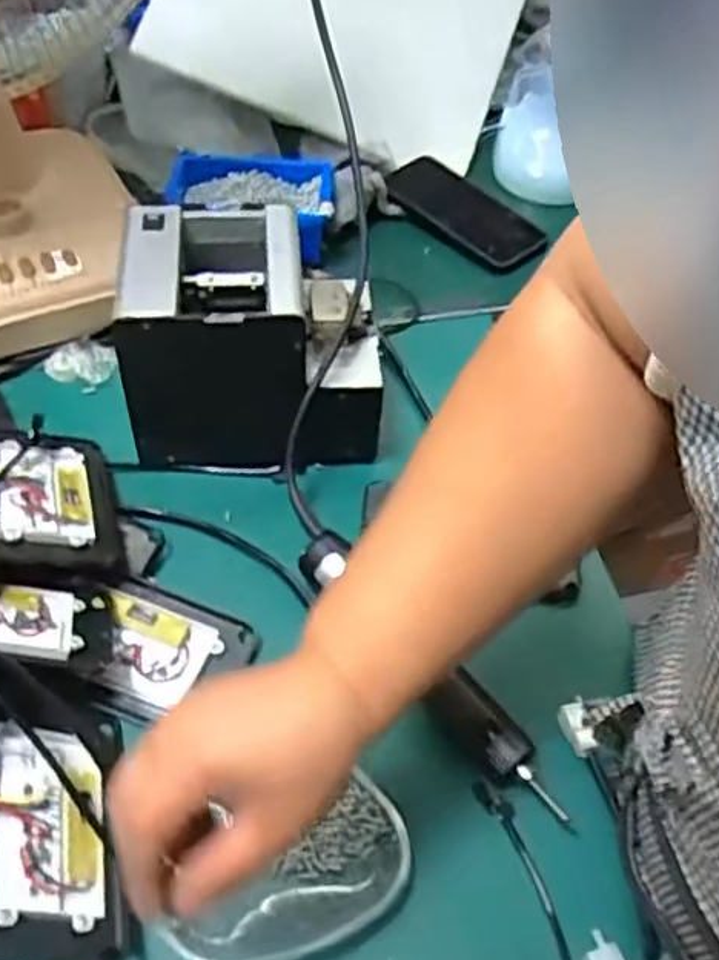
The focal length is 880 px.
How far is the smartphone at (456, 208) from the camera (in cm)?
85.9
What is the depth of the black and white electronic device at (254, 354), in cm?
64.3
